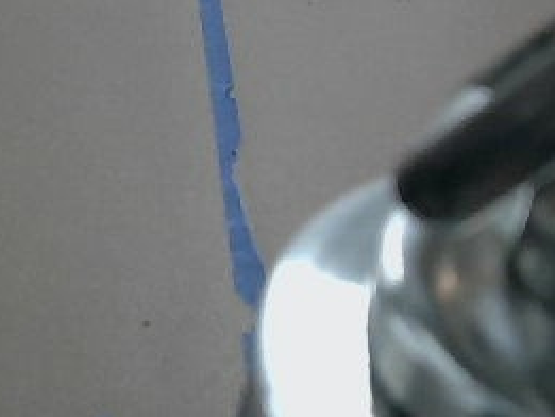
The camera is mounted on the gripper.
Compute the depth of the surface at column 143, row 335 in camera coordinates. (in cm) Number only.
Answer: 29.7
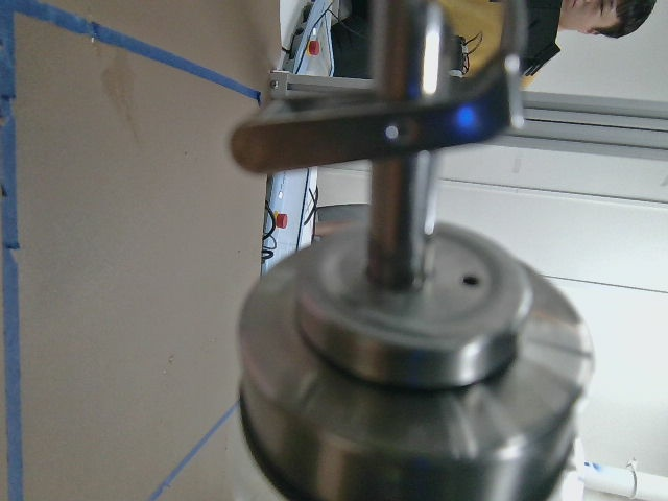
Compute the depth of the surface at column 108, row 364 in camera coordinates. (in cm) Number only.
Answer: 36.4
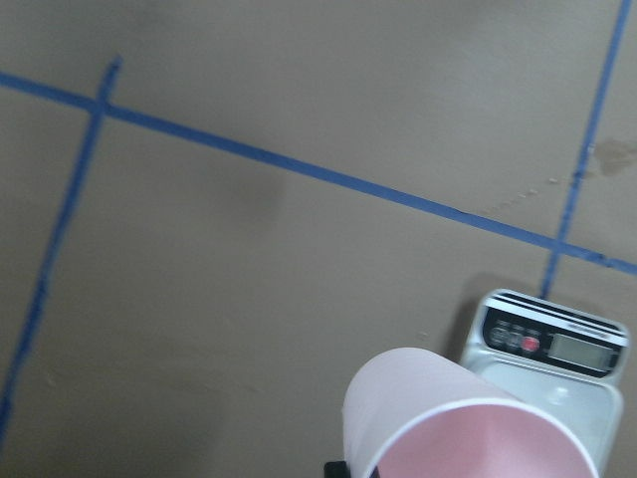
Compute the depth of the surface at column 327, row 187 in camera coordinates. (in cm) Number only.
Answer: 36.7
